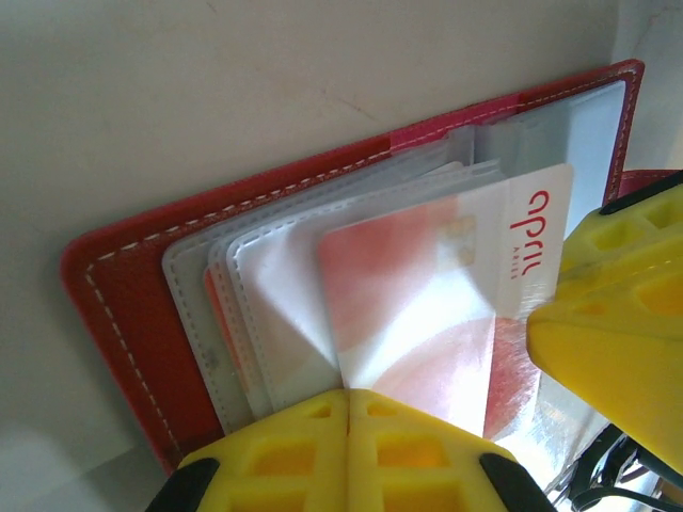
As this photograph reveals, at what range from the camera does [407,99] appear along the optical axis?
8.3 cm

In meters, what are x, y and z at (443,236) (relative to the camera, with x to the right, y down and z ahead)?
(0.020, -0.004, 0.081)

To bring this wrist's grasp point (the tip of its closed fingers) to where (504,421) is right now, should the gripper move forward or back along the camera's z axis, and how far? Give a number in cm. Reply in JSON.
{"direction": "forward", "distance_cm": 2.9}

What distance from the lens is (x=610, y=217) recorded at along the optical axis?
10.7 cm

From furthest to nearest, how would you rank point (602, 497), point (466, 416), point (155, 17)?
1. point (602, 497)
2. point (466, 416)
3. point (155, 17)

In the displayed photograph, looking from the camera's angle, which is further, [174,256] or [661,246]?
[661,246]

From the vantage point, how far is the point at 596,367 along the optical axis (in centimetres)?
8.4

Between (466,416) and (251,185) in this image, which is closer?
(251,185)

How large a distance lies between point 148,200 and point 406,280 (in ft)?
0.158

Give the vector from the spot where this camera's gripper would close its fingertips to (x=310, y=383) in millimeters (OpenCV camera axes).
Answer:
(-8, -9, -10)

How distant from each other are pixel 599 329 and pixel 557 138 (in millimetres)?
56

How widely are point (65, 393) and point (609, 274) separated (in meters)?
0.108

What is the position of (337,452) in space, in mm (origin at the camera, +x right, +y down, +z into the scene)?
(-1, 31, 65)

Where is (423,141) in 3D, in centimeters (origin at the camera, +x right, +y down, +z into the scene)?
(1.7, -2.4, 8.7)

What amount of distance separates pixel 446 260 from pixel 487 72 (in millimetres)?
46

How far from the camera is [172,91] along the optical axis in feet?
0.189

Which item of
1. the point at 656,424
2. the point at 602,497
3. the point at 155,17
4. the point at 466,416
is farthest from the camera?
the point at 602,497

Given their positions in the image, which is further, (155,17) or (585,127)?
(585,127)

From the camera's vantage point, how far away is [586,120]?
0.389 ft

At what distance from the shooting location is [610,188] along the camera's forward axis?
146 millimetres

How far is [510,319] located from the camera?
0.098m

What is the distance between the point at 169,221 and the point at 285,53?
0.032 m

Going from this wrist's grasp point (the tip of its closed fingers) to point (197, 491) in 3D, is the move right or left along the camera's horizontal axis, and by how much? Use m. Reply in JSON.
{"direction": "left", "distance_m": 0.021}

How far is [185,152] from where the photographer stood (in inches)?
2.42

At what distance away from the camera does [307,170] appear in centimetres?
7.4

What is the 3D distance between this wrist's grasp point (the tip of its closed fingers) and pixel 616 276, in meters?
0.067
